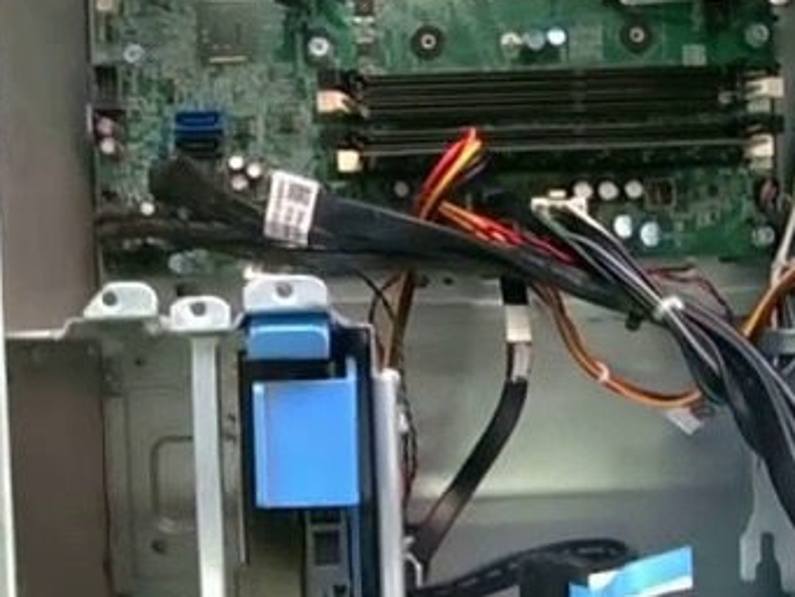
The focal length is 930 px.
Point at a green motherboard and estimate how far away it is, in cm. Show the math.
Position in the image: (444, 15)
Edge pixels: (92, 20), (772, 20)
Apparent size = 772 - 92 = 680 px
Real size ≈ 24.3 cm
Depth = focal length · real size / apparent size = 930 · 24.3 / 680 = 33.2 cm
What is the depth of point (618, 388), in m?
0.328
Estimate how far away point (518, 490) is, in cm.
35.0
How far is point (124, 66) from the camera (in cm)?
32.8
